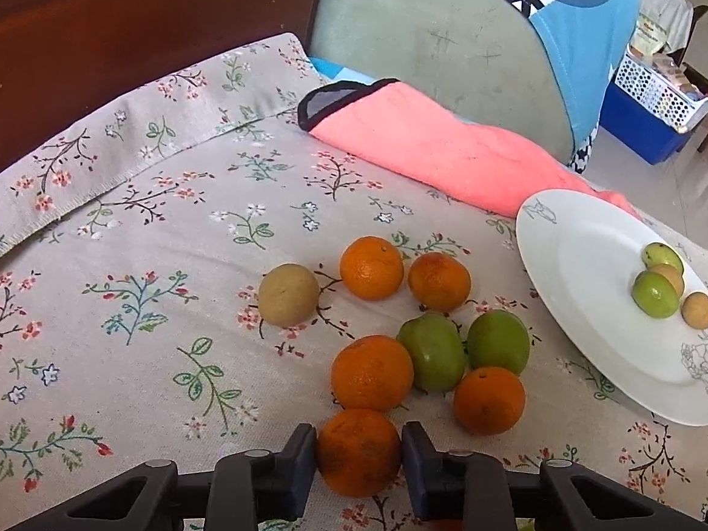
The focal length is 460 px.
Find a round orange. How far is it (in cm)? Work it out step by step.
Location: (370, 268)
Edges: (371, 236), (371, 300)
Size in pixels = 300 − 236 = 64 px
Physical size ≈ 3.1 cm
Distance = focal length × physical size / size in pixels = 460 × 3.1 / 64 = 22.3 cm
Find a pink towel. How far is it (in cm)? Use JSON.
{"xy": [387, 122], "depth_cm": 30.2}
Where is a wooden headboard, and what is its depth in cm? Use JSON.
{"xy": [151, 8], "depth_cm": 22.9}
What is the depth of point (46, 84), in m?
0.196
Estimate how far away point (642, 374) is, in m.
0.229
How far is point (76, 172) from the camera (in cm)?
21.6
